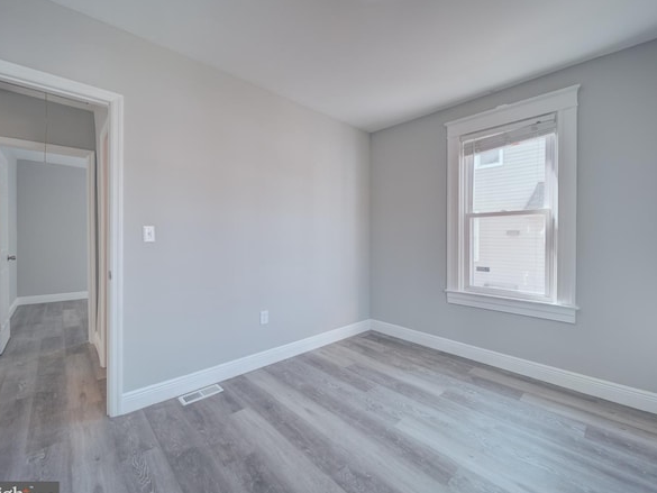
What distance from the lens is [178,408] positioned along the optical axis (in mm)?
2163

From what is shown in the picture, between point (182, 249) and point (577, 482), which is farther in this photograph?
point (182, 249)

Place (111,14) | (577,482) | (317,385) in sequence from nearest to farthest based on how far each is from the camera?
1. (577,482)
2. (111,14)
3. (317,385)

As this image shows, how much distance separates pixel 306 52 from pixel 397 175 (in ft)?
6.09

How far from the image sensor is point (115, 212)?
2.02 metres

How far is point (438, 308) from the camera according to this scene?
326 cm

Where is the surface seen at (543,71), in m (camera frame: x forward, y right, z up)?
(2.40, 1.80, 1.47)

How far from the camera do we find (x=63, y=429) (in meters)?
1.91

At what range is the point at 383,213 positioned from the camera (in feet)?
12.5

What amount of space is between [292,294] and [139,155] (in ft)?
5.97

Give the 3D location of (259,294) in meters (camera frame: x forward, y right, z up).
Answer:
(2.83, -0.65, -0.46)

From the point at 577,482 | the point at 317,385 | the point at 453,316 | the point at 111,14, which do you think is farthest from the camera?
the point at 453,316

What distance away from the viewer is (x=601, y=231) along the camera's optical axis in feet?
7.33

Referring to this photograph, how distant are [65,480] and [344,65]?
123 inches

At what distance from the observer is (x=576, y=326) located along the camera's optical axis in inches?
92.9

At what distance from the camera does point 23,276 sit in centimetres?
539

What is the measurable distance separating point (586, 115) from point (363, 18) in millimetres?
1927

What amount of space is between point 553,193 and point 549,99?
79 centimetres

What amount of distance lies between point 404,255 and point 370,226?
66 cm

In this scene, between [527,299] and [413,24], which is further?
[527,299]

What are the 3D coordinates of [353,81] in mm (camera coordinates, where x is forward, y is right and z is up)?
(2592, 225, 1489)

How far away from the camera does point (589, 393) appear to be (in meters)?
2.30

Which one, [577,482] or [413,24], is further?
[413,24]
